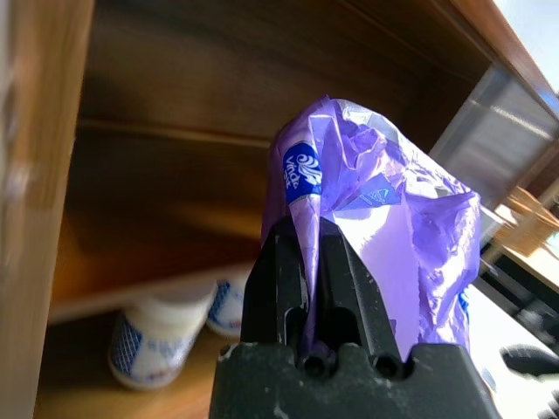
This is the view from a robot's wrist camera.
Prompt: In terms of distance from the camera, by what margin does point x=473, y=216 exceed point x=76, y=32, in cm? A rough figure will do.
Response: 8

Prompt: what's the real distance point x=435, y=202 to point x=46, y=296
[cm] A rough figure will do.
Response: 14

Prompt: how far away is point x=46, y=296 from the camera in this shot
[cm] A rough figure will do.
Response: 10

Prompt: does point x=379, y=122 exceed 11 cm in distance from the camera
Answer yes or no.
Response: yes

